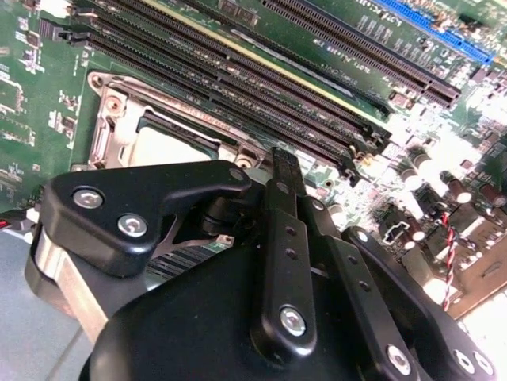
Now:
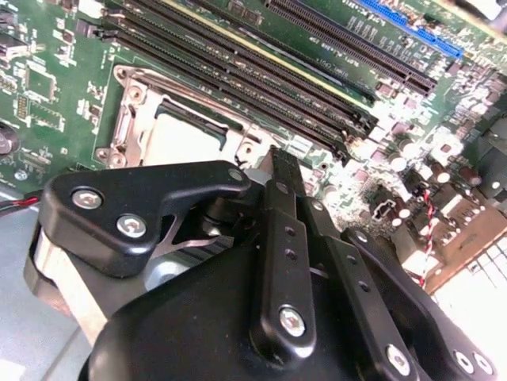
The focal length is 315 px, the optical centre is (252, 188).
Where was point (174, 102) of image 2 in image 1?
[158, 114]
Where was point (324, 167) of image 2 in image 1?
[329, 184]
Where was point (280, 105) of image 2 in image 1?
[279, 116]
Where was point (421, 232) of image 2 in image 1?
[437, 256]
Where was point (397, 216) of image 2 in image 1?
[410, 239]
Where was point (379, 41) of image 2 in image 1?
[394, 44]
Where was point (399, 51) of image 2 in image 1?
[417, 55]
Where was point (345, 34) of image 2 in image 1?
[356, 36]
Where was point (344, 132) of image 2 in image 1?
[352, 147]
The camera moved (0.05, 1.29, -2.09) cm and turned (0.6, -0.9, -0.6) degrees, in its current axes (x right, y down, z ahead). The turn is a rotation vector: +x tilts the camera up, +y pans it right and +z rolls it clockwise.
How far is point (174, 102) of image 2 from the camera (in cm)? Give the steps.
In image 1: (158, 114)
Lens distortion: small
Corrected for the turn = (158, 114) rotated by (-0.6, 0.9, 0.6) degrees = (164, 117)
Disparity in y = 117 − 102 = 15 px
Pixels from centre = 117 − 188 = -71 px
Depth = (focal length × move down − pixels from centre × move ahead) ÷ disparity = (315 × 1.29 − (-71) × (-2.09)) ÷ 15 = (406.35 − 148.39) ÷ 15 = 257.96 ÷ 15 = 17.2 cm
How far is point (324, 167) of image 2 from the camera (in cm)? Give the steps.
In image 1: (329, 184)
Lens distortion: small
Corrected for the turn = (329, 184) rotated by (-0.6, 0.9, 0.6) degrees = (334, 188)
Disparity in y = 188 − 167 = 21 px
Pixels from centre = 188 − 188 = 0 px
Depth = (focal length × move down − pixels from centre × move ahead) ÷ disparity = (315 × 1.29 − 0 × (-2.09)) ÷ 21 = (406.35 − 0) ÷ 21 = 406.35 ÷ 21 = 19.4 cm
